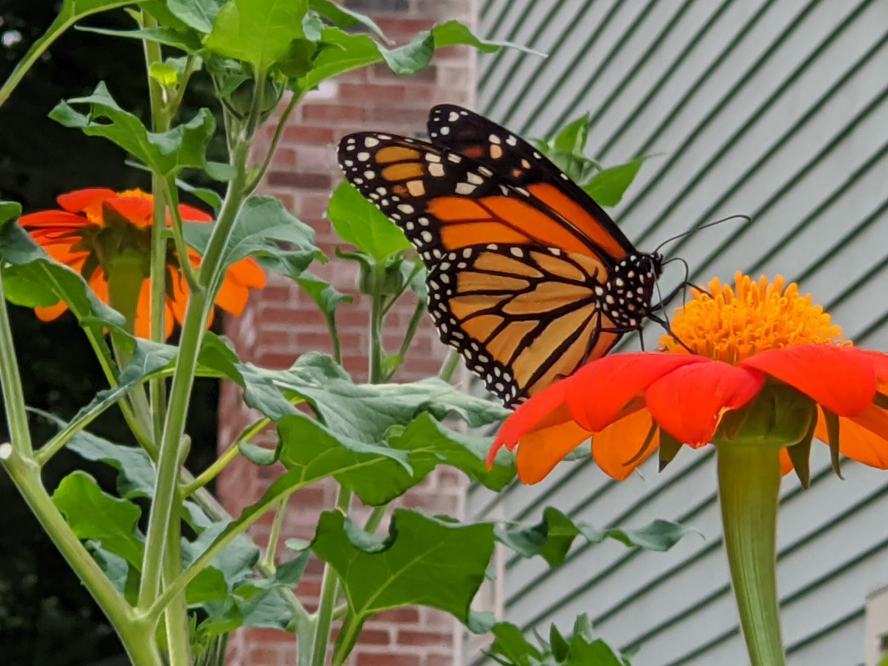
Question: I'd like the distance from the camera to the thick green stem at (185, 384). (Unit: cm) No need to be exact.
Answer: 40 centimetres

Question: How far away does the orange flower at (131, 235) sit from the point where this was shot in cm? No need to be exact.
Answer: 50 centimetres

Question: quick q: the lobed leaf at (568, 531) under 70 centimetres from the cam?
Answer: Yes

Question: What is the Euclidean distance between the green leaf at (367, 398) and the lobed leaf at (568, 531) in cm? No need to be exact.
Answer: 6 centimetres

